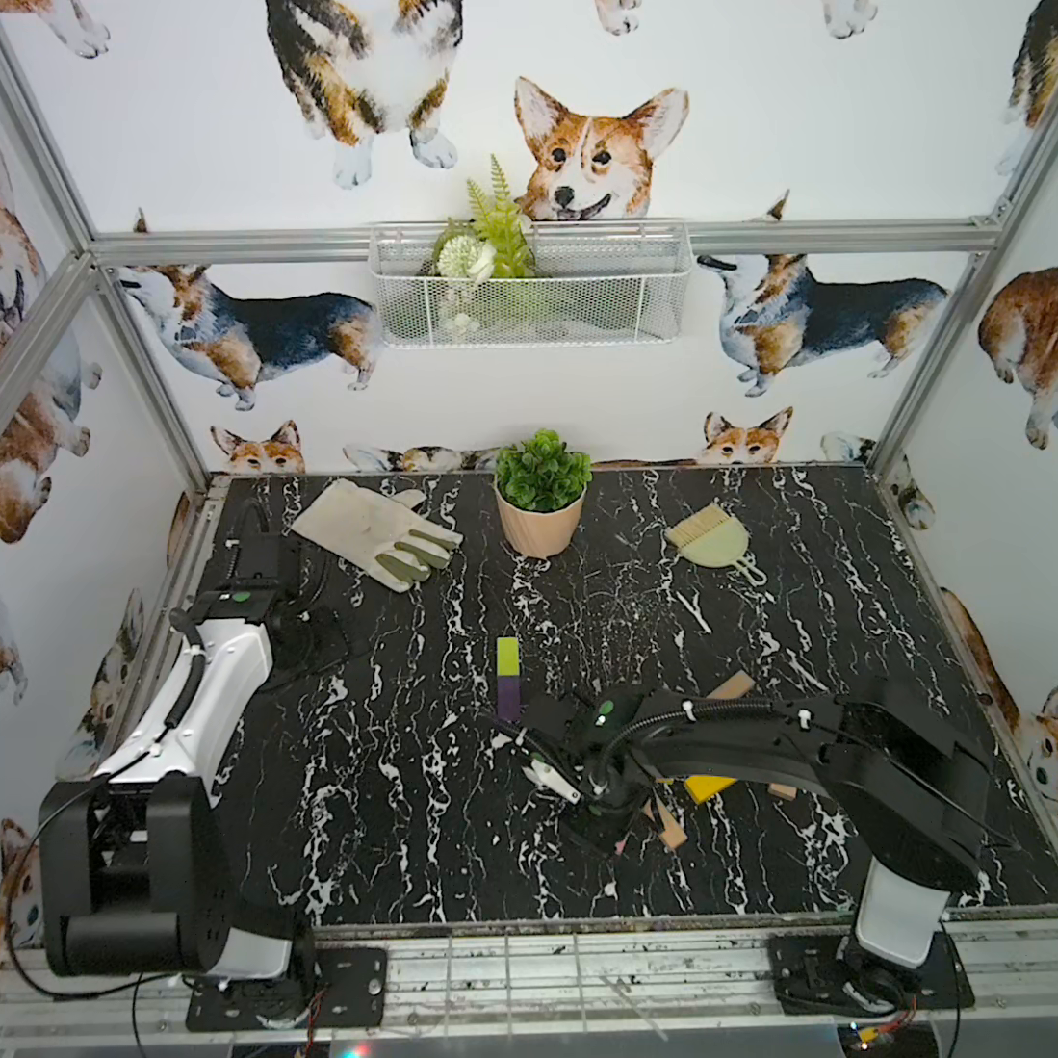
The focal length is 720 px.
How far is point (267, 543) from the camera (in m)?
0.712
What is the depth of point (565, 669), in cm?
99.7
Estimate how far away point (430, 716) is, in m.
0.956
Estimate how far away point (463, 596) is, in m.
1.077
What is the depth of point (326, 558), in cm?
113.1
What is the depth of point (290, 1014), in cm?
69.8
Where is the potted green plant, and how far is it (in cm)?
(541, 484), 103.6 cm
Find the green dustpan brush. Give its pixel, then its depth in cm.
(716, 538), 114.5 cm
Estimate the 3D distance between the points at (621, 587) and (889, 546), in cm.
44.1
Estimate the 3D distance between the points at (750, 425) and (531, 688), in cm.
59.8
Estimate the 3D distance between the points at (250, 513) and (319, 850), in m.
0.577
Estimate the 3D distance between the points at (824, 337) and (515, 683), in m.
0.696
